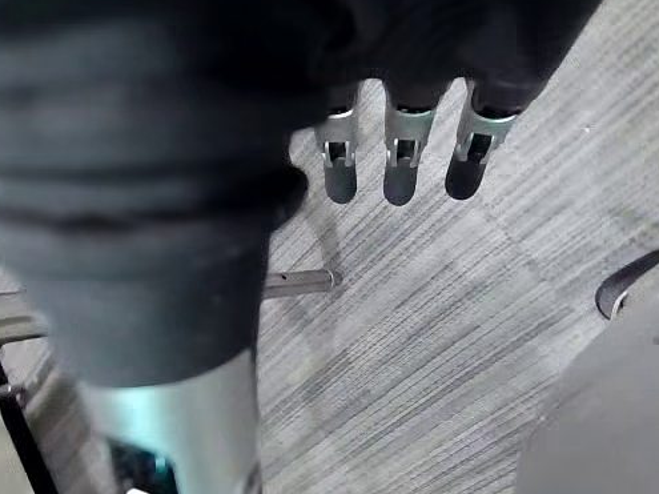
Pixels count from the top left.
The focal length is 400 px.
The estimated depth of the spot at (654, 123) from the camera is 49 cm.
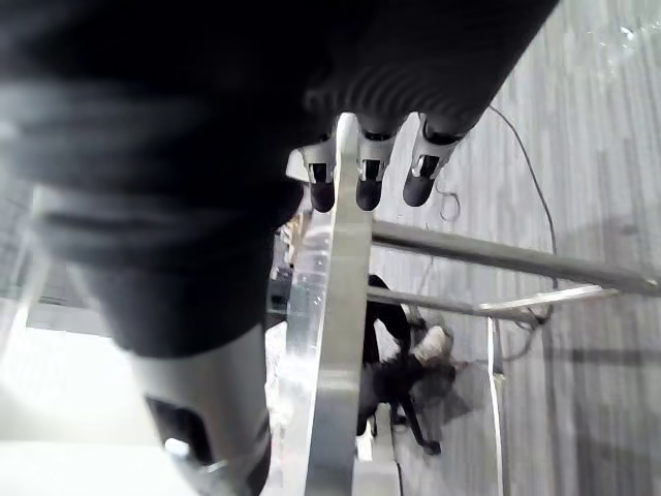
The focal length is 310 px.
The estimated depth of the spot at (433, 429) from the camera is 123 cm.
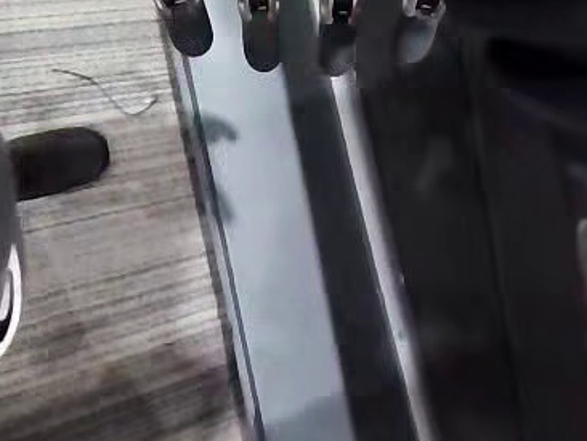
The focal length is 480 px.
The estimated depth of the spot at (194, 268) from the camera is 63 cm.
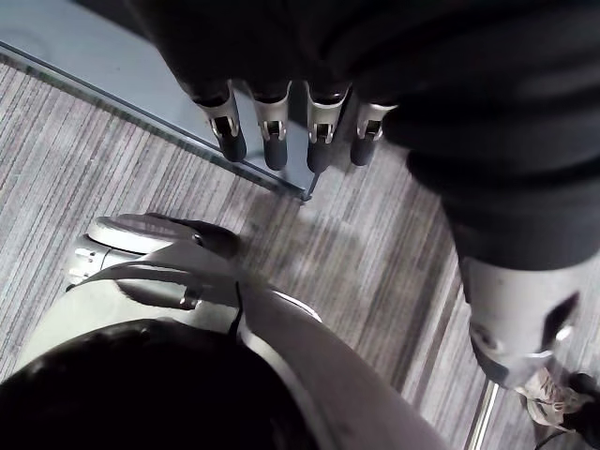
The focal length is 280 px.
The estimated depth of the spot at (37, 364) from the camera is 11 cm.
